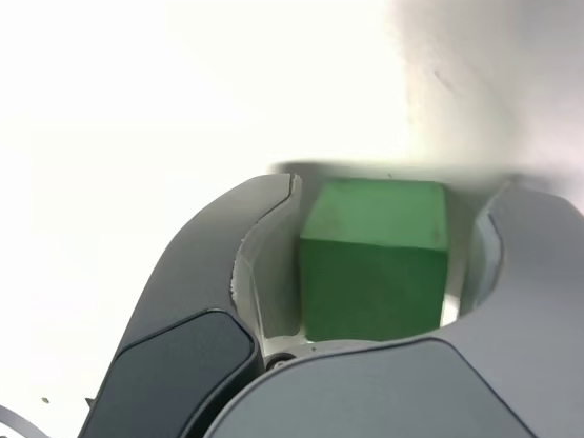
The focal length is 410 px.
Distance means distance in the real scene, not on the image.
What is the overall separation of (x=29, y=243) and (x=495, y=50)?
0.724 ft

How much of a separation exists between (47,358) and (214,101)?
223mm

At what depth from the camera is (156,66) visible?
140 mm

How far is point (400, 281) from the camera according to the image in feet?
0.354

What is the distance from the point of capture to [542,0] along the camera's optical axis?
0.333ft

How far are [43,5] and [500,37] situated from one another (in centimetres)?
14.6

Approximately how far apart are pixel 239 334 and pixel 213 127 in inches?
3.69

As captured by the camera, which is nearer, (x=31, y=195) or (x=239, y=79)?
(x=239, y=79)

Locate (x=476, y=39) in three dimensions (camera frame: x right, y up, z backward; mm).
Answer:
(50, 49, -110)

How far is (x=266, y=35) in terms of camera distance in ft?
0.408

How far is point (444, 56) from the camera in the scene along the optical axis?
4.48 inches

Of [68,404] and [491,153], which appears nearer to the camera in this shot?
[491,153]

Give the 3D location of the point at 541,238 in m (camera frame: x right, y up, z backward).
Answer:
(0.047, -0.004, -0.077)

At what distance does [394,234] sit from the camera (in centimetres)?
10.9

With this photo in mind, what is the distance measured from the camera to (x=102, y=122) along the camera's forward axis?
0.517 feet

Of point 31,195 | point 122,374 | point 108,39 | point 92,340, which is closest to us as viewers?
point 122,374

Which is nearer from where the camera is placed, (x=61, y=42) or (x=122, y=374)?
(x=122, y=374)

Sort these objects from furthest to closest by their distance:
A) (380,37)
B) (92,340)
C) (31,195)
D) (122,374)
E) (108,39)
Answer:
1. (92,340)
2. (31,195)
3. (108,39)
4. (380,37)
5. (122,374)

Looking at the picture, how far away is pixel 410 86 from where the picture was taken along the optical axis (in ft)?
0.396

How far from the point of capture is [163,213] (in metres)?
0.174

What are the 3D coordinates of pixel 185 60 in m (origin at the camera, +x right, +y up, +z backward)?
(-0.035, 0.052, -0.136)

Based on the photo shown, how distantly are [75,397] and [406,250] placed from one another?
10.87 inches

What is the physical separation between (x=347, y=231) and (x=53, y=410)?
0.301 metres
